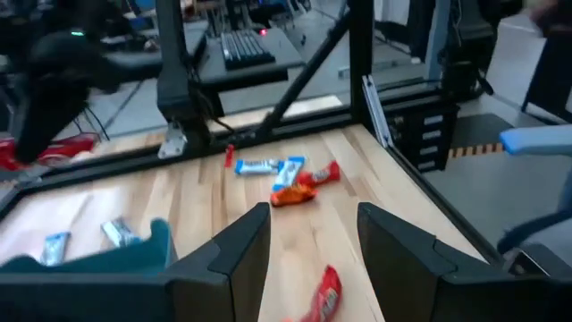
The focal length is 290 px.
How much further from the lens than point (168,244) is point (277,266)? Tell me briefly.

Approximately 0.051 m.

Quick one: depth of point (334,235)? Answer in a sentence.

The camera is 0.400 m from point (334,235).

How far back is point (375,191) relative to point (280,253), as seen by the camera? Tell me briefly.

Roughly 0.073 m farther from the camera.

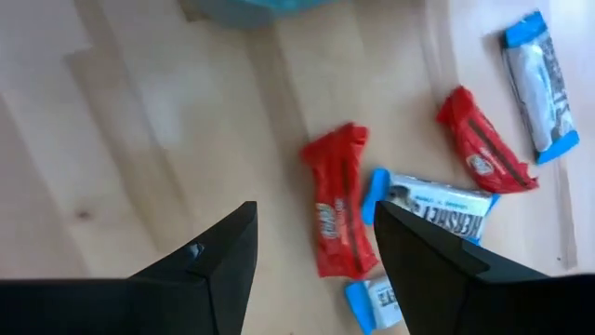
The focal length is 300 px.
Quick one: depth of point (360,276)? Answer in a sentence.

The camera is 0.170 m from point (360,276).

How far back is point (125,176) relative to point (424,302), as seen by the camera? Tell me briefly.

Roughly 0.074 m farther from the camera.

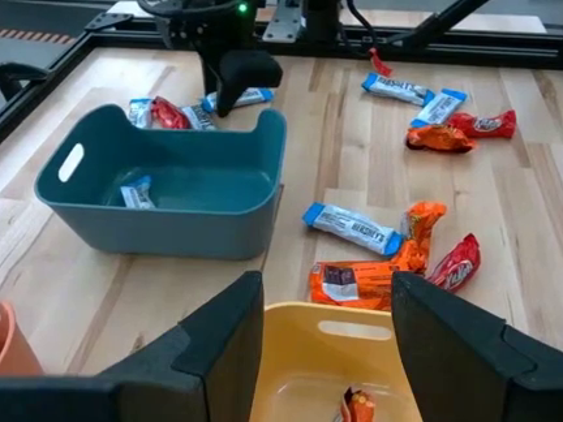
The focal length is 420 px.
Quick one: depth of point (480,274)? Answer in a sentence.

The camera is 0.364 m from point (480,274).

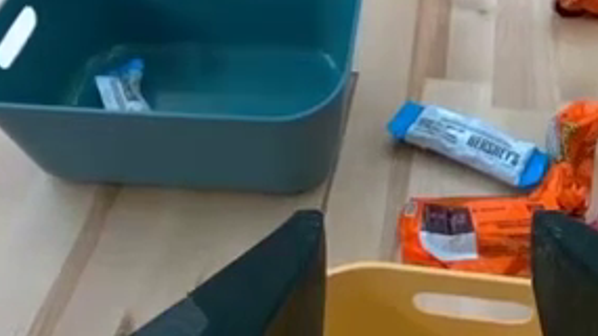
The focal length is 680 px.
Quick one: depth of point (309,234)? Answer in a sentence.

The camera is 0.097 m from point (309,234).

